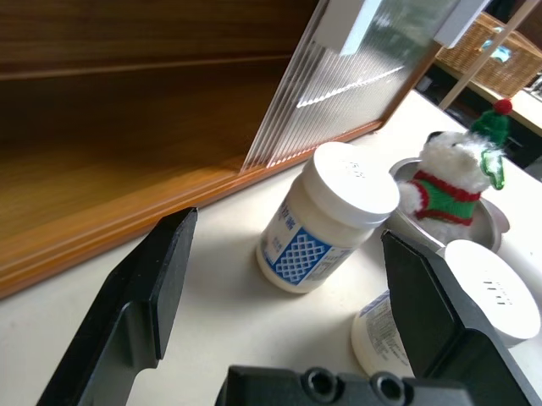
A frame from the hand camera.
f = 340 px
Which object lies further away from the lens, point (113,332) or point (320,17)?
point (320,17)

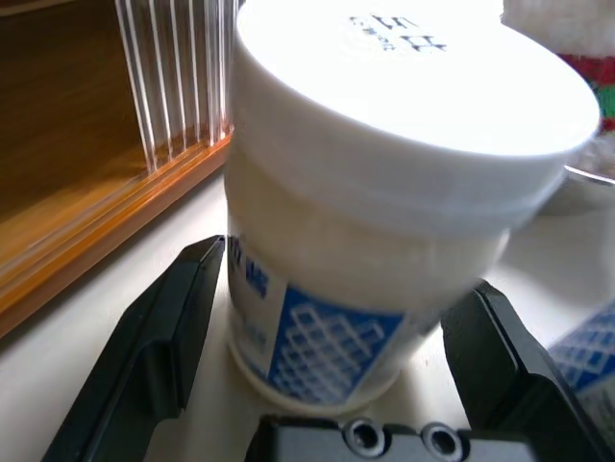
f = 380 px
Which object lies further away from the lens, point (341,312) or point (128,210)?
point (128,210)

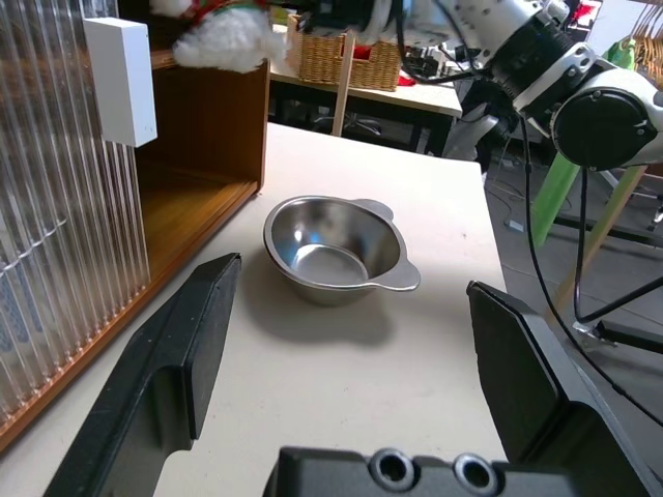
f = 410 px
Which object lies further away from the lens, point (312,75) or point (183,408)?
point (312,75)

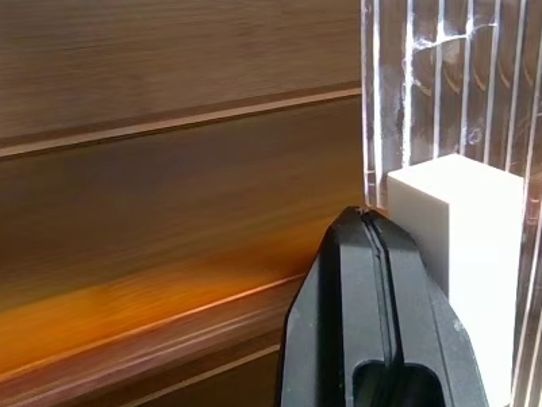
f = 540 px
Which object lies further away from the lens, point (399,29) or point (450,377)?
point (399,29)

